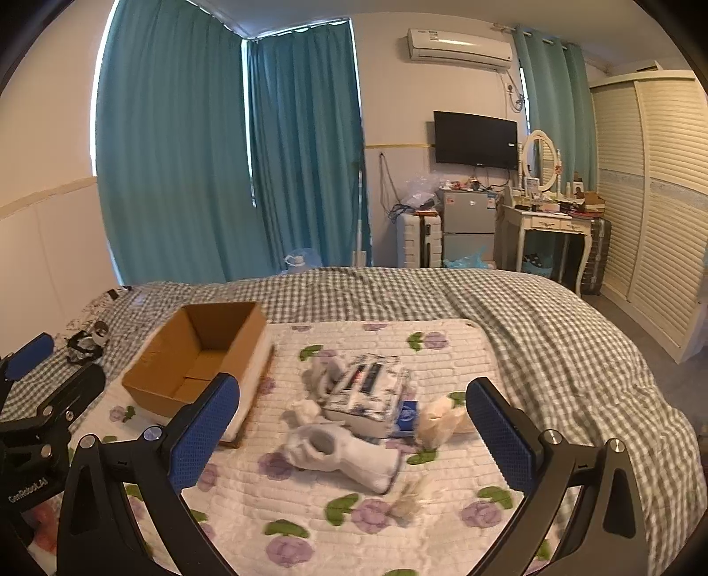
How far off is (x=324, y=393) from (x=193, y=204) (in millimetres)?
1449

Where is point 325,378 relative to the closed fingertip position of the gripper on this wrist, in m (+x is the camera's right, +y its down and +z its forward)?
(-0.041, 0.081, 0.253)

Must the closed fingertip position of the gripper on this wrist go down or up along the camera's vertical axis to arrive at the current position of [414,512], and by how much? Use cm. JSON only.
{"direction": "down", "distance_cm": 18.4}

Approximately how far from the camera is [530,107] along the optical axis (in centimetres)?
151.1

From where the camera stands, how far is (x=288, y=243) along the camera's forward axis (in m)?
2.36

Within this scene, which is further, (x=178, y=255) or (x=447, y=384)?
(x=178, y=255)

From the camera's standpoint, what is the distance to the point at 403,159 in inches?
76.41

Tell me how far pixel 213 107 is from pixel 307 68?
931mm

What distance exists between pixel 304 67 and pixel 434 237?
6.014 ft

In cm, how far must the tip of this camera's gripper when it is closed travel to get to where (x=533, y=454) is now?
9.0

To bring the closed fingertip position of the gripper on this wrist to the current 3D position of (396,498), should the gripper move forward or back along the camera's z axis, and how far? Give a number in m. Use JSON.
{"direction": "forward", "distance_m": 0.117}

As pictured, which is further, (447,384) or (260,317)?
(260,317)

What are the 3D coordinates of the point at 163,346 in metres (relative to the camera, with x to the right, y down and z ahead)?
(-0.339, 0.087, 0.397)

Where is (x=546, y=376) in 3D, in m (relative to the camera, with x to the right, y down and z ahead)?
(0.321, 0.131, 0.356)

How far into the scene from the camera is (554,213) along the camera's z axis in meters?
1.59

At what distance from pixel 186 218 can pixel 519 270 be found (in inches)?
89.91

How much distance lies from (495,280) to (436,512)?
57.7 cm

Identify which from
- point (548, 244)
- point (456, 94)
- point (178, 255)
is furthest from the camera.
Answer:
point (548, 244)

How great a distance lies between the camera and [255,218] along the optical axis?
6.903 ft

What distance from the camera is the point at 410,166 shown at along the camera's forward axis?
1.96 m

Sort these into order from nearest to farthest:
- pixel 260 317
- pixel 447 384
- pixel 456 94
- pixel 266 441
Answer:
pixel 266 441, pixel 447 384, pixel 260 317, pixel 456 94

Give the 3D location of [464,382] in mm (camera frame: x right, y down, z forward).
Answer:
(177, 134, 392)

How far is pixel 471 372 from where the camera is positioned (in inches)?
15.86

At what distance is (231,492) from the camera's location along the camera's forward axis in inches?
9.85

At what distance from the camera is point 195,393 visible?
1.340 feet

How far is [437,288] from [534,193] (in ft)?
6.09

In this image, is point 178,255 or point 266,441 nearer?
point 266,441
